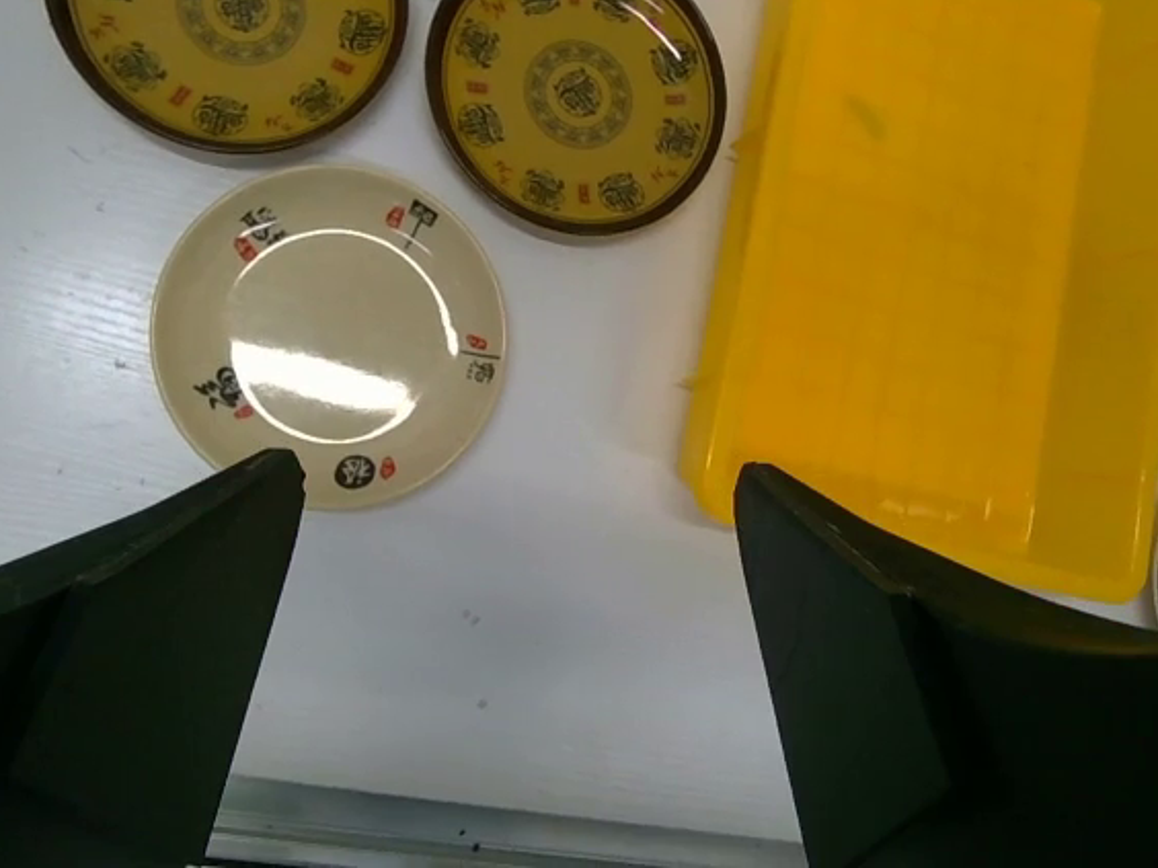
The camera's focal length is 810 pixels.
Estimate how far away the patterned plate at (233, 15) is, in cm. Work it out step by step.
Physical size ≈ 14.7 cm
Edge pixels: (52, 17), (405, 17)
Apparent size = 405 − 52 = 353 px
Distance from the camera = focal length × physical size / apparent size = 810 × 14.7 / 353 = 33.7 cm
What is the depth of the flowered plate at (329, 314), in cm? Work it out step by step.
Physical size ≈ 15.2 cm
Edge pixels: (169, 263), (494, 402)
Apparent size = √((494 − 169)² + (402 − 263)²) = 353 px
Distance from the camera = focal length × physical size / apparent size = 810 × 15.2 / 353 = 34.9 cm
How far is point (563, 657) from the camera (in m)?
0.383
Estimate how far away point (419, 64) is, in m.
0.384
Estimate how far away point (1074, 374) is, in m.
0.446
